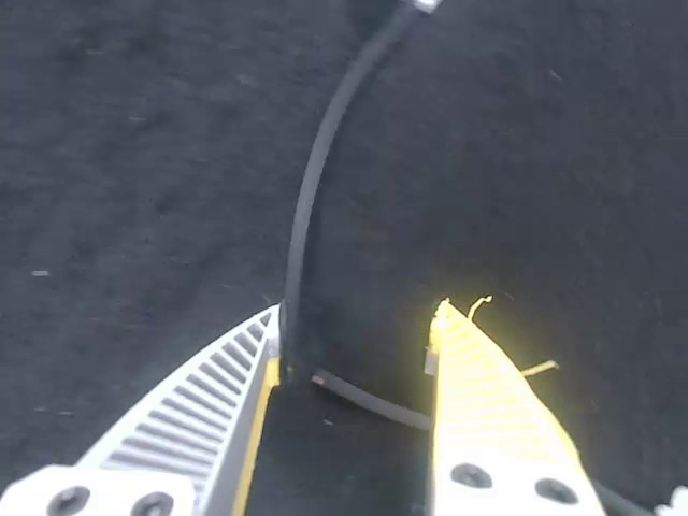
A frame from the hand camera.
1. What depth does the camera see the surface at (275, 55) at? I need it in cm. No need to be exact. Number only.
15
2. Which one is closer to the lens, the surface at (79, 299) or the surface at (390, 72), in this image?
surface at (79, 299)
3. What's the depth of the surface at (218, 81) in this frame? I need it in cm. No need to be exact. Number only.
15
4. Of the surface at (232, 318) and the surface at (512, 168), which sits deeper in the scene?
surface at (512, 168)
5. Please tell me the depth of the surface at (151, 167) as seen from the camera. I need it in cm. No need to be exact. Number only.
14
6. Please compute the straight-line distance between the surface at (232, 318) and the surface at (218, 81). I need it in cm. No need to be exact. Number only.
7
